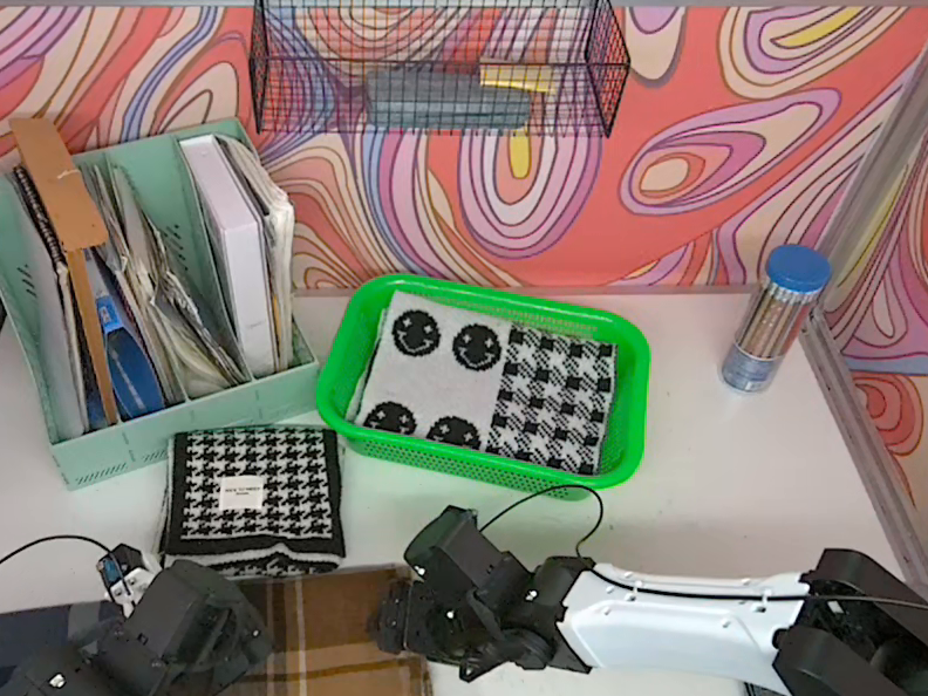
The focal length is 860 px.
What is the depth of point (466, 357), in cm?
108.6
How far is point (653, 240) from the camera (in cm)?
120.6
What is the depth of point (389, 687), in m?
0.837
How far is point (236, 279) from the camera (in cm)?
97.8
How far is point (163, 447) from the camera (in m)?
0.993
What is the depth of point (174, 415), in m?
0.988
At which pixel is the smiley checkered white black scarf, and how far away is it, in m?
(450, 374), 1.080 m
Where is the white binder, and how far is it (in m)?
(234, 203), 0.953 m
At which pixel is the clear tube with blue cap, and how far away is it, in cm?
(796, 275), 98.1 cm
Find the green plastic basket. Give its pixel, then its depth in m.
(518, 387), 1.057 m
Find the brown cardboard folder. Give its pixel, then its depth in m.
(82, 231), 0.814 m
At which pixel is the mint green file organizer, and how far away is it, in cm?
(154, 287), 92.8 cm
